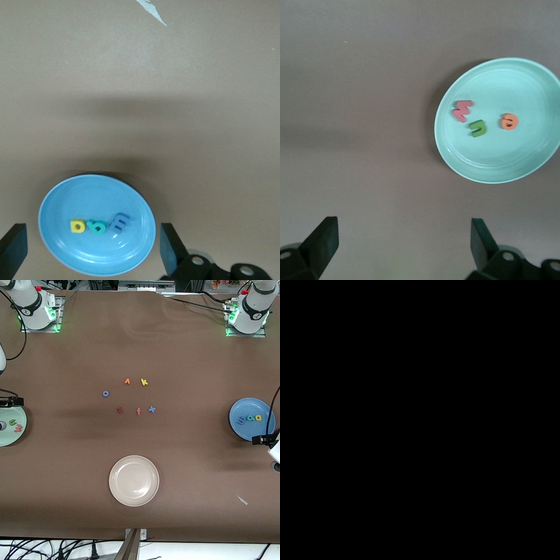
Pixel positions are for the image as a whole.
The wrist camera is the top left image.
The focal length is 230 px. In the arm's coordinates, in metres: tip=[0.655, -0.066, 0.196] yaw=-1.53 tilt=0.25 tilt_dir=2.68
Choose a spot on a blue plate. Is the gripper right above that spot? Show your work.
Blue plate: pixel (53, 245)
Where the gripper would land: (117, 143)
Error right in the image ≈ -0.114 m
Error up in the image ≈ -0.186 m
Image right, in the arm's axes = (cos(yaw), sin(yaw)) = (cos(-1.53), sin(-1.53)) = (0.041, -0.999)
Image up, in the arm's axes = (-sin(yaw), cos(yaw)) = (0.999, 0.041)
Move = error right × image right + error up × image up = -0.114 × (0.041, -0.999) + (-0.186) × (0.999, 0.041) = (-0.190, 0.106) m
Target = tip + move = (0.655, -0.066) + (-0.190, 0.106) = (0.465, 0.040) m
Length of the move = √((-0.190)² + 0.106²) = 0.218 m
Lined up (within 0.02 m)? 0.218 ≥ 0.02, so no
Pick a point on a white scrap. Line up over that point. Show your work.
White scrap: pixel (151, 11)
Where the gripper would land: (117, 143)
Error right in the image ≈ 0.047 m
Error up in the image ≈ 0.183 m
Image right, in the arm's axes = (cos(yaw), sin(yaw)) = (cos(-1.53), sin(-1.53)) = (0.041, -0.999)
Image up, in the arm's axes = (-sin(yaw), cos(yaw)) = (0.999, 0.041)
Move = error right × image right + error up × image up = 0.047 × (0.041, -0.999) + 0.183 × (0.999, 0.041) = (0.185, -0.039) m
Target = tip + move = (0.655, -0.066) + (0.185, -0.039) = (0.840, -0.105) m
Length of the move = √(0.185² + (-0.039)²) = 0.189 m
Lined up before the move (within 0.02 m)? 0.189 ≥ 0.02, so no
